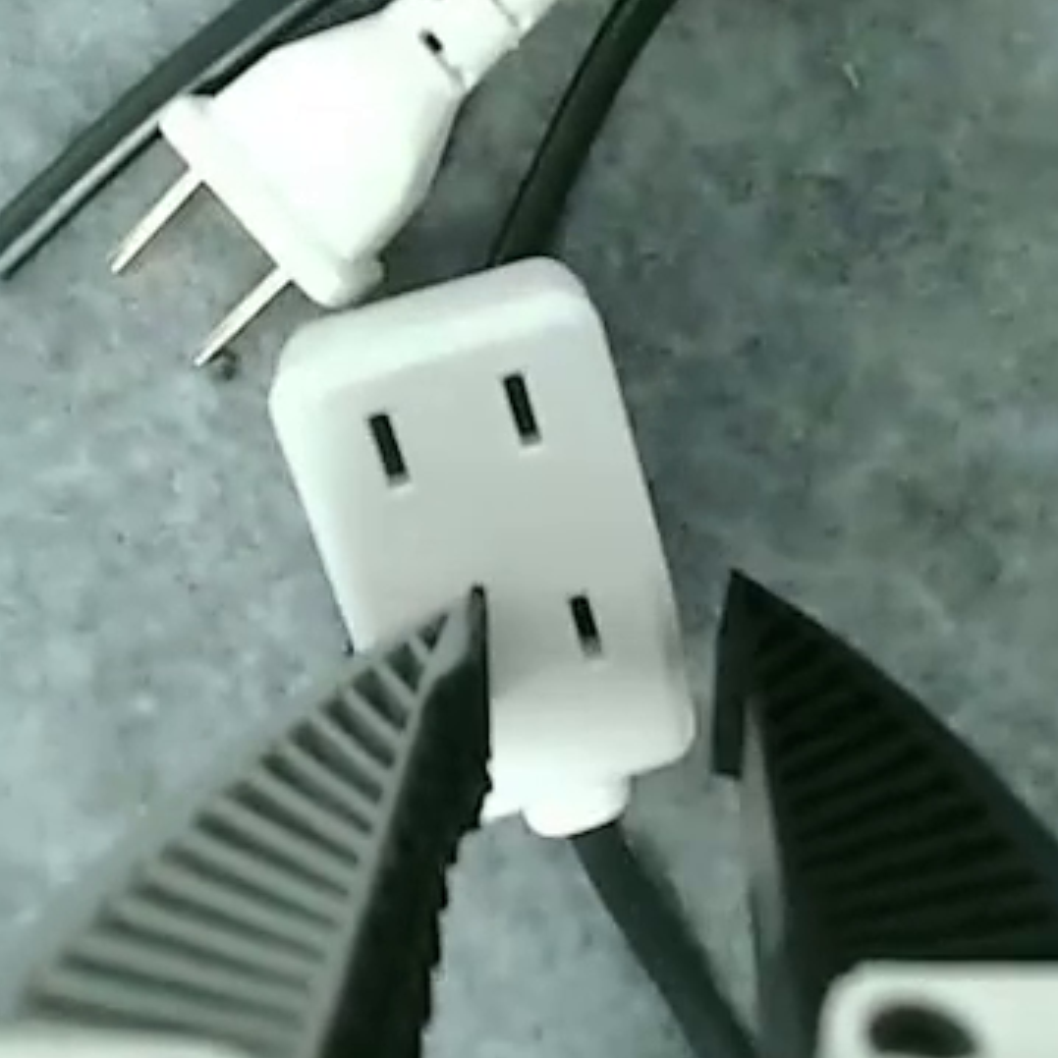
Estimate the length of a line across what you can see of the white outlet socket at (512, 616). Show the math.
Actual size ≈ 5.2 cm
Edge pixels: (413, 293), (578, 831)
Size in pixels = √((578 - 413)² + (831 - 293)²) = 563 px
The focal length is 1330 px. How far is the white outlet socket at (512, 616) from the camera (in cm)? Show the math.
Depth = focal length · actual size / size in pixels = 1330 · 5.2 / 563 = 12.3 cm
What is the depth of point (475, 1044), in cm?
14.7
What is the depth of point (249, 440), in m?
0.136
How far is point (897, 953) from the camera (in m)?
0.082
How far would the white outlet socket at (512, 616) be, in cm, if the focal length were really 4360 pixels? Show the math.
Depth = focal length · actual size / size in pixels = 4360 · 5.2 / 563 = 40.3 cm
